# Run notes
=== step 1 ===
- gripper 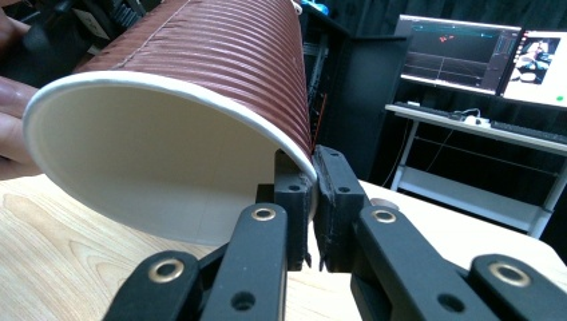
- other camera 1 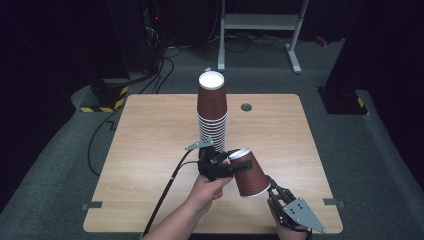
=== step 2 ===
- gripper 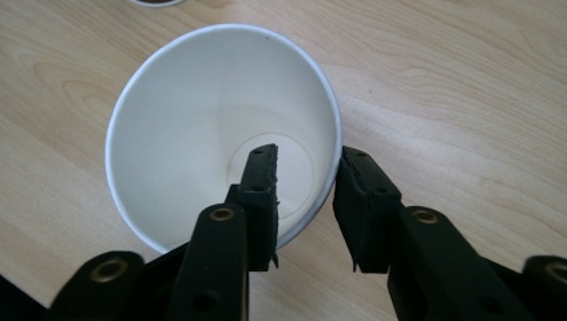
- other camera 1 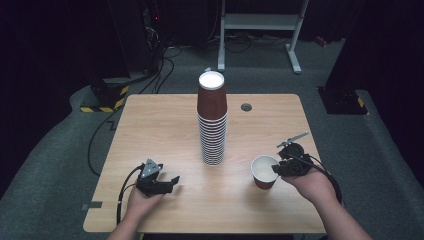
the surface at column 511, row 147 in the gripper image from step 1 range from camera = 1.6 m.
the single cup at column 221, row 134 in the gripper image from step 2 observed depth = 0.2 m.
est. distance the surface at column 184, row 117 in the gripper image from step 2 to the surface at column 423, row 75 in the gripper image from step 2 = 0.2 m.
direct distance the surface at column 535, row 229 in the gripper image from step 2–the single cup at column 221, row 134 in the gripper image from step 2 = 0.2 m.
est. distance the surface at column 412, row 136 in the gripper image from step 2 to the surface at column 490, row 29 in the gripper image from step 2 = 0.1 m.
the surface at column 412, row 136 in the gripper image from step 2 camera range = 0.2 m.
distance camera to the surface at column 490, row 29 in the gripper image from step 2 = 0.2 m.
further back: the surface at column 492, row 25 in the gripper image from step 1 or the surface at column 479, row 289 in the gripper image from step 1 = The surface at column 492, row 25 in the gripper image from step 1.
